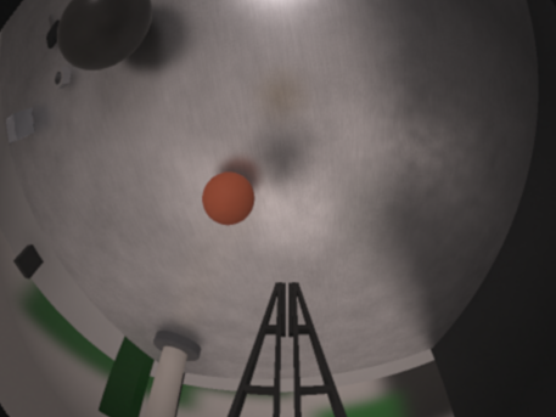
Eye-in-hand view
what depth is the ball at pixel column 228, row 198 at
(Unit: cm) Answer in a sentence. The estimated depth of the ball at pixel column 228, row 198 from the camera is 12.6 cm.
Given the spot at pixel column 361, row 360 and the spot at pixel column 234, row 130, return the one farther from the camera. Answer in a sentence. Between the spot at pixel column 361, row 360 and the spot at pixel column 234, row 130, the object deeper in the scene is the spot at pixel column 361, row 360.
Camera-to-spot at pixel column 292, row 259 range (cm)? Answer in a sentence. The distance between the lens and the spot at pixel column 292, row 259 is 19.4 cm.
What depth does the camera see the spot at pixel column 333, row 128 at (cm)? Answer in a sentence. The image puts the spot at pixel column 333, row 128 at a depth of 13.7 cm.
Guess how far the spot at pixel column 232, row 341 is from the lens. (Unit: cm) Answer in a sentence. The spot at pixel column 232, row 341 lies at roughly 28.4 cm from the camera.
